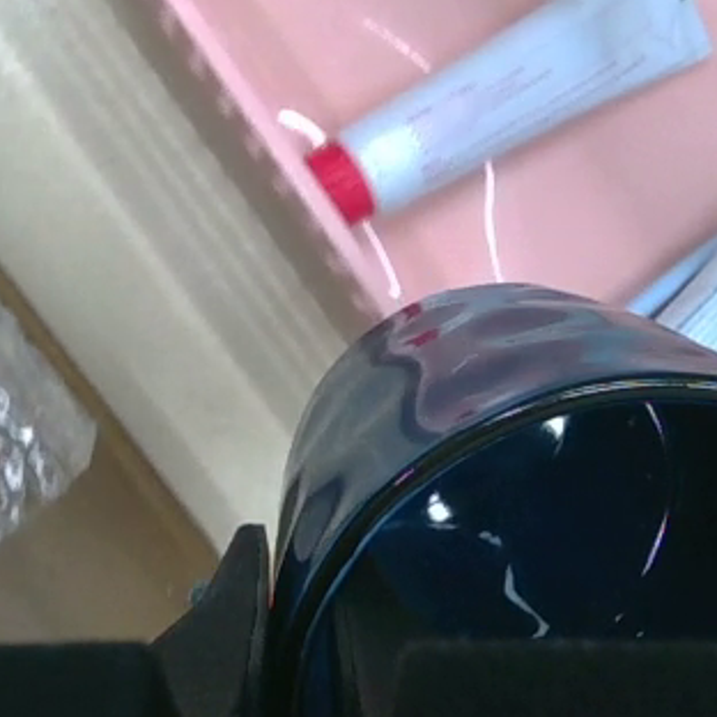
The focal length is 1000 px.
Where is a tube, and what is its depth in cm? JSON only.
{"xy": [617, 33], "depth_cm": 33.6}
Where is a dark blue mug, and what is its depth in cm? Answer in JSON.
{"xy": [564, 481], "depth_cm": 17.4}
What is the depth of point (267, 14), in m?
0.33
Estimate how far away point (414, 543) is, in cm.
16.7
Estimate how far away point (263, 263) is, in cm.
33.5
